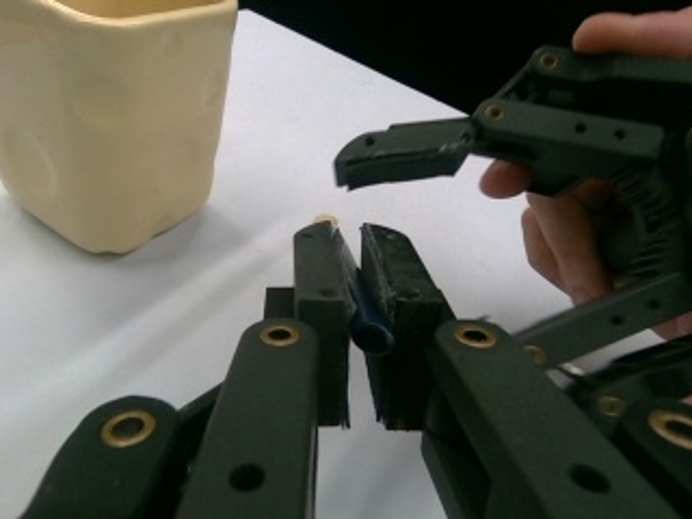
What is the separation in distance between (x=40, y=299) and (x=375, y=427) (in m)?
0.153

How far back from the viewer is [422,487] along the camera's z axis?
18.5 centimetres

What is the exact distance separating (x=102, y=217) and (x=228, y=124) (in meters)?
0.168

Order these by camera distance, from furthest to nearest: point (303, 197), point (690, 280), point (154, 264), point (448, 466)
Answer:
point (303, 197)
point (154, 264)
point (690, 280)
point (448, 466)

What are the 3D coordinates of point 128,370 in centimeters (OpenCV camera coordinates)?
(-8.7, 4.5, 18.1)

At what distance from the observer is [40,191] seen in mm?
196

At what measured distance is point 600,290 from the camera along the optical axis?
190mm

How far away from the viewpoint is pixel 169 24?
0.161 m

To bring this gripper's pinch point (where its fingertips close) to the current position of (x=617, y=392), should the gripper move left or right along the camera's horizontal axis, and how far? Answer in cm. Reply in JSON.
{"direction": "right", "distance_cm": 6.0}

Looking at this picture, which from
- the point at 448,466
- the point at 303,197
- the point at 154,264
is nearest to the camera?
the point at 448,466

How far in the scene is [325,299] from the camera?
0.080m

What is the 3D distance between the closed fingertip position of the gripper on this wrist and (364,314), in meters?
0.028

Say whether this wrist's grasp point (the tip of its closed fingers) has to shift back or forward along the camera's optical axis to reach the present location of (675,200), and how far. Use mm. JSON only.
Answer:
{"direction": "forward", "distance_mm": 25}

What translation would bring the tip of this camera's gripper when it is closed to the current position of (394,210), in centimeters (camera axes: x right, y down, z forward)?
(3.2, -3.5, 20.6)

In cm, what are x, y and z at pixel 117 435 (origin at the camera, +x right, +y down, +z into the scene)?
(-2.9, 2.3, 5.7)

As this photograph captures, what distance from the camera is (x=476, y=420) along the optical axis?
0.062m

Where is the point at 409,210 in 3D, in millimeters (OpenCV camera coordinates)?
(42, -33, 324)

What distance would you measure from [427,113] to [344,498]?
0.363 metres

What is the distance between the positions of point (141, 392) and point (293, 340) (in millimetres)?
131

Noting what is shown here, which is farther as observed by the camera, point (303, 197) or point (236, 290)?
point (303, 197)

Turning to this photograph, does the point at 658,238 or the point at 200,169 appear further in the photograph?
the point at 200,169

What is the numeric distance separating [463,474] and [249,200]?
0.763ft

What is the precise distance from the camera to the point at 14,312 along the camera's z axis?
18.2cm

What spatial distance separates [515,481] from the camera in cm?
5.3

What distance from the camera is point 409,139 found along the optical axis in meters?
0.148

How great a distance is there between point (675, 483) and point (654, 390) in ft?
0.272

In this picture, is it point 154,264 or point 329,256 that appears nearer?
point 329,256
